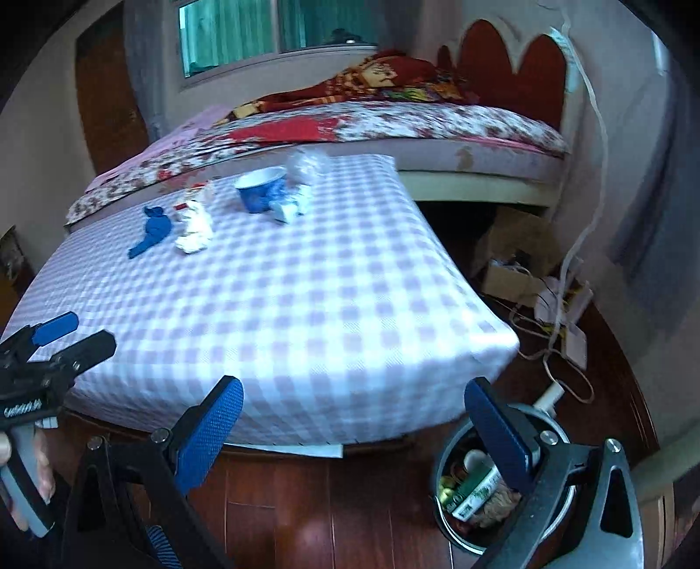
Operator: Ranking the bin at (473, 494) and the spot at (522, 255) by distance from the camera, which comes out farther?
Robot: the spot at (522, 255)
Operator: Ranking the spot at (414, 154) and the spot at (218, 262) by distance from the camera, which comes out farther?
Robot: the spot at (414, 154)
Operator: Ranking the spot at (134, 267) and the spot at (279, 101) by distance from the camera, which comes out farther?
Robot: the spot at (279, 101)
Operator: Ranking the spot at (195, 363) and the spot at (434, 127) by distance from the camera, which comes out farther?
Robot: the spot at (434, 127)
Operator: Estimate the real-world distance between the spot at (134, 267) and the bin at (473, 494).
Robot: 27.1 inches
